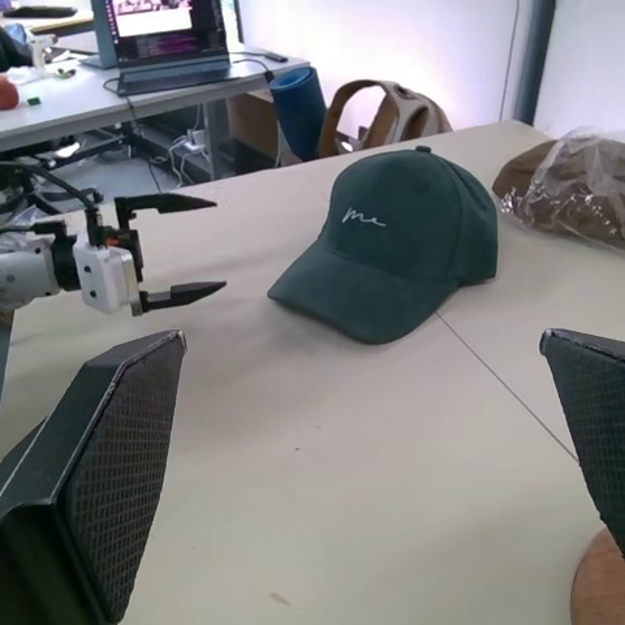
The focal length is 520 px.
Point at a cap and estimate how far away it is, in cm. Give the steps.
Pixel: (409, 233)
Edge pixels: (330, 210), (458, 288)
Size in the image = √((458 - 330)² + (288 - 210)²) = 150 px
Physical size ≈ 15.1 cm
Distance from the camera = focal length × physical size / size in the image = 520 × 15.1 / 150 = 52.3 cm
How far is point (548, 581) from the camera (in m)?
0.293
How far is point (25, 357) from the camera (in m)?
0.471
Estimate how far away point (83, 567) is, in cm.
6.2
